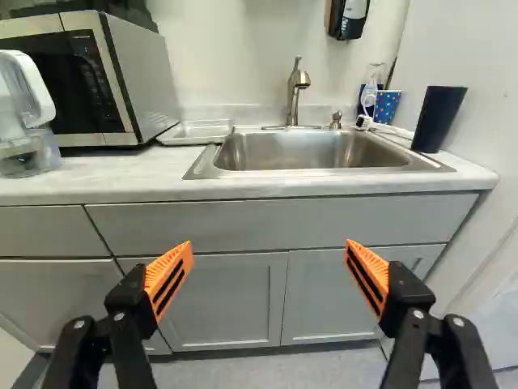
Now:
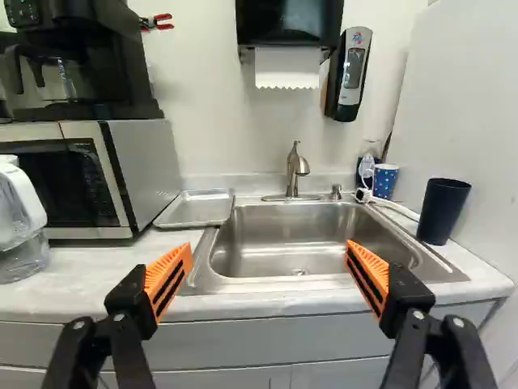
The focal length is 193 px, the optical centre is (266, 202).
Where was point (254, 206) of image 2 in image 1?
[254, 134]
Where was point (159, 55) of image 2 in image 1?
out of view
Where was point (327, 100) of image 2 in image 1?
[331, 16]
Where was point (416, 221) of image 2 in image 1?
[413, 141]
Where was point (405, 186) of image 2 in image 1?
[407, 112]
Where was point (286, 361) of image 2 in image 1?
[283, 245]
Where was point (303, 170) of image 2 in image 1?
[303, 81]
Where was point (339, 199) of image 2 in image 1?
[339, 129]
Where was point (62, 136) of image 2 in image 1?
[63, 28]
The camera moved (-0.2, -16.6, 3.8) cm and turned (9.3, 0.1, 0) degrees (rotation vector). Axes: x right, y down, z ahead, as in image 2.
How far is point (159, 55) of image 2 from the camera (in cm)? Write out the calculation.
Match in image 1: out of view, so can't triangulate
Depth by eye: about 70.0 cm
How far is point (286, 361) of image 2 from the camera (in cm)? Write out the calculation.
Match in image 1: (283, 245)
Lens distortion: small
Without the rotation = (283, 245) rotated by (-9.3, -0.1, 0) degrees = (284, 279)
Parallax in y = 279 - 361 = -82 px
Pixels from centre = 279 - 202 = 77 px
Depth = (focal length * move down - pixels from centre * move ahead) / parallax = (193 * (-16.6) - 77 * 3.8) / (-82) = (-3203.8 - 292.6) / (-82) = -3496.4 / (-82) = 42.6 cm
